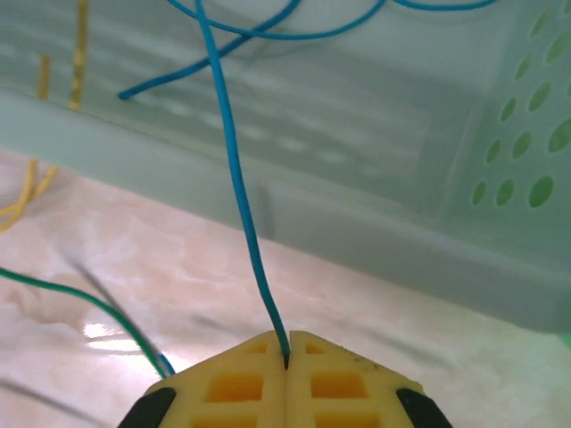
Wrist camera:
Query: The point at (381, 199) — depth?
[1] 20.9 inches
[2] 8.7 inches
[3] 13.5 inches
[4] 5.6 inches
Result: 4
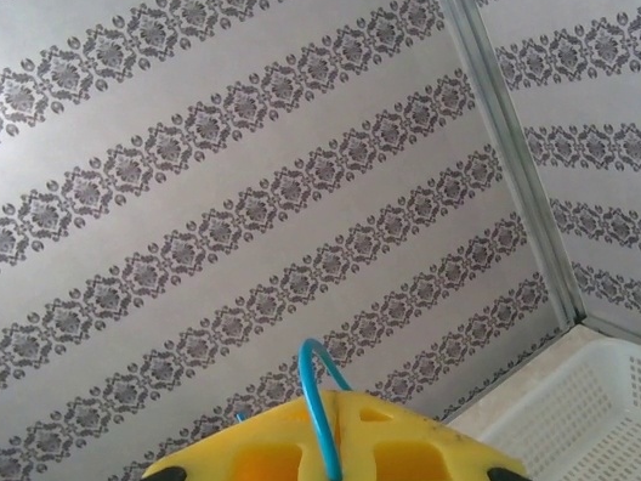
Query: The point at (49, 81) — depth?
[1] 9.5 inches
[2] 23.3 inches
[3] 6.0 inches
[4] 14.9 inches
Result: 2
